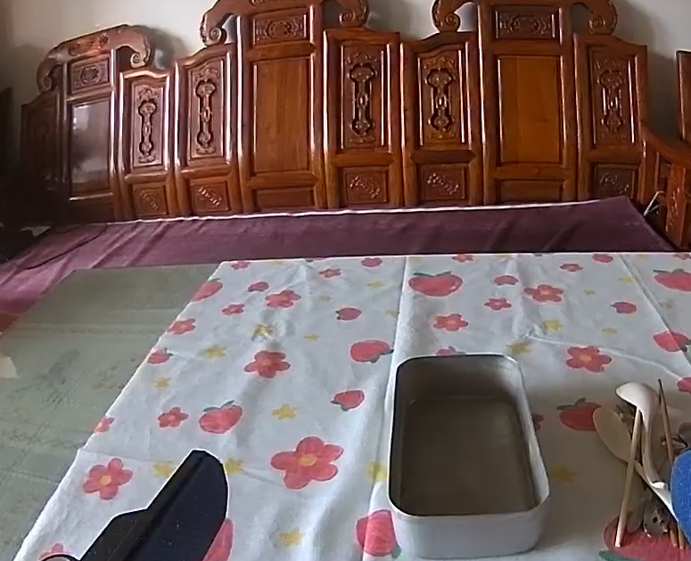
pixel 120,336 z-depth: 2.6 ft.
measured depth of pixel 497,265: 2.8 ft.
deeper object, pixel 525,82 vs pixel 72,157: Pixel 72,157.
